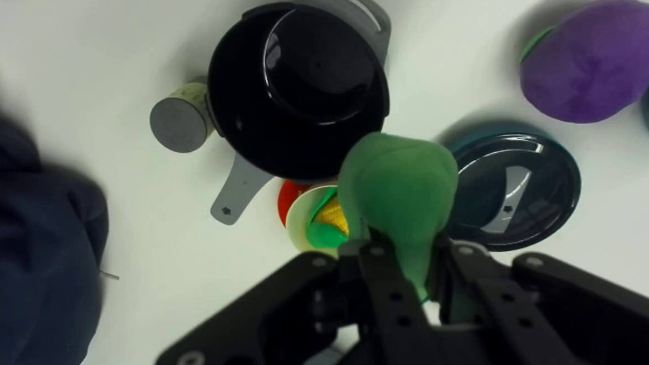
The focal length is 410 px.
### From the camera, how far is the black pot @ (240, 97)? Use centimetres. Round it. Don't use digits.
Twenty-nine centimetres.

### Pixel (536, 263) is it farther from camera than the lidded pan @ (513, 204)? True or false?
False.

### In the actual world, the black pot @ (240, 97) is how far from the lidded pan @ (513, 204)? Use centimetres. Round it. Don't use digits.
Twenty-two centimetres.

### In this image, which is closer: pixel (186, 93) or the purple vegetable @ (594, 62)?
The purple vegetable @ (594, 62).

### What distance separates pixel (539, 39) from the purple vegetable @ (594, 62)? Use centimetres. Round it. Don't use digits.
Four centimetres.

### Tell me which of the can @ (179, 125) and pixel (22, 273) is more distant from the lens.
Pixel (22, 273).

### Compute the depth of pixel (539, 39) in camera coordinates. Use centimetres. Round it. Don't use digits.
Twenty-seven centimetres.

